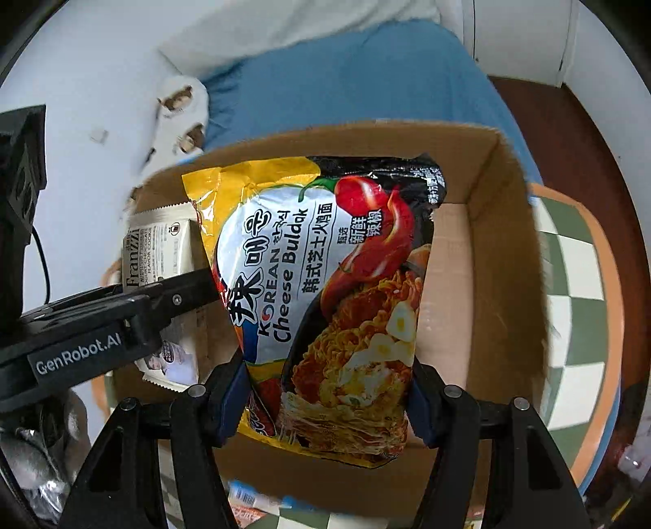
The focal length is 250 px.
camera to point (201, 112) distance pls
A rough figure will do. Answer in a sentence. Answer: Point (201, 112) appears at a camera distance of 104 cm.
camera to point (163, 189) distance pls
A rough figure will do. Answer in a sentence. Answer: Point (163, 189) appears at a camera distance of 25 cm.
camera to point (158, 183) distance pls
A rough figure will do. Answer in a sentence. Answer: Point (158, 183) appears at a camera distance of 24 cm.
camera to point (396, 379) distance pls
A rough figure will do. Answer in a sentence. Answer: Point (396, 379) appears at a camera distance of 8 cm.
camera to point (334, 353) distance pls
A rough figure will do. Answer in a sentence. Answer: Point (334, 353) appears at a camera distance of 8 cm.
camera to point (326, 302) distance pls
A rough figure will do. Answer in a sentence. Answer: Point (326, 302) appears at a camera distance of 8 cm.
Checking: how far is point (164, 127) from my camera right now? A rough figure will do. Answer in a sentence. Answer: The z-distance from the camera to point (164, 127) is 110 cm.
